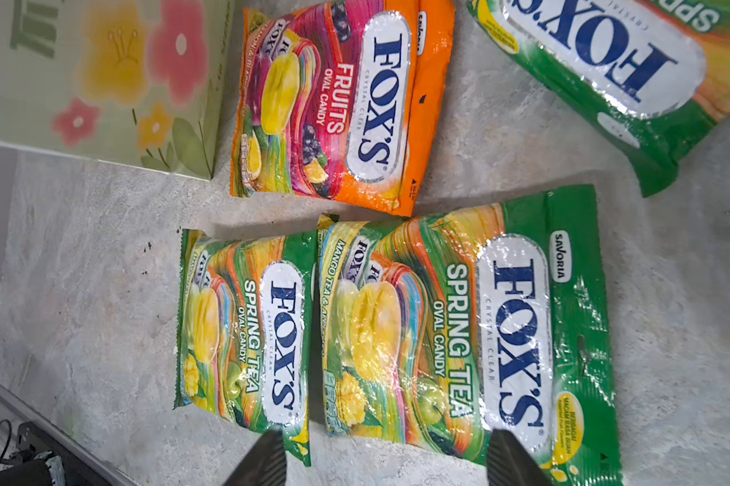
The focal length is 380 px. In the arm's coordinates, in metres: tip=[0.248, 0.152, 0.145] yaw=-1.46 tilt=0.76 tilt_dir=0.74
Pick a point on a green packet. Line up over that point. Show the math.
Green packet: at (464, 313)
Where the gripper would land: (486, 370)
Error right in the image ≈ -0.011 m
Error up in the image ≈ 0.025 m
Image right, in the arm's axes = (cos(yaw), sin(yaw)) = (cos(-1.46), sin(-1.46)) = (0.111, -0.994)
Image up, in the arm's axes = (-sin(yaw), cos(yaw)) = (0.994, 0.111)
Move = error right * image right + error up * image up = -0.011 * (0.111, -0.994) + 0.025 * (0.994, 0.111) = (0.024, 0.014) m
Target = tip + move = (0.248, 0.152) + (0.024, 0.014) = (0.272, 0.166) m
Distance to move = sqrt(0.024^2 + 0.014^2) = 0.028 m
Lined up already (within 0.02 m)? 0.028 >= 0.02, so no
